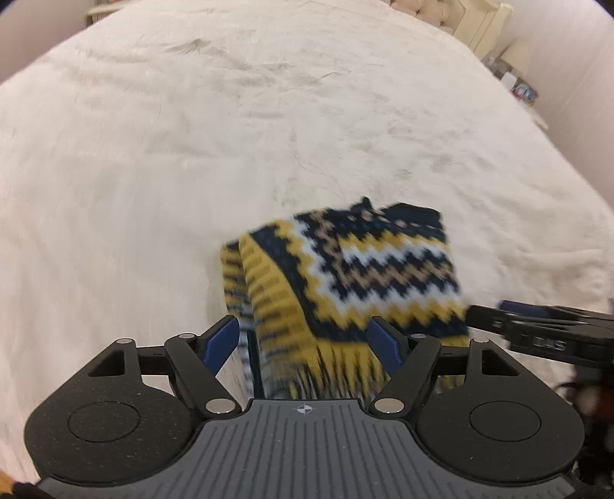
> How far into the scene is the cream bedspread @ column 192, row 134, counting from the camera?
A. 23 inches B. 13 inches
B.
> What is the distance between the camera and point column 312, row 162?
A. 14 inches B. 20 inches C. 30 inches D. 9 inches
A.
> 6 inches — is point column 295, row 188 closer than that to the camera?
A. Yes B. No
B.
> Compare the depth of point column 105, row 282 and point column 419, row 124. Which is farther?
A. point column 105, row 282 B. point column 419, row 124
B.
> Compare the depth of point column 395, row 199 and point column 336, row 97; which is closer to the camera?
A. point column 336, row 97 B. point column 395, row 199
B.
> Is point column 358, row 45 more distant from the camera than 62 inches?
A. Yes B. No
B.
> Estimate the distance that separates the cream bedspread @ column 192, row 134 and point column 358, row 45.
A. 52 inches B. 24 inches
B.
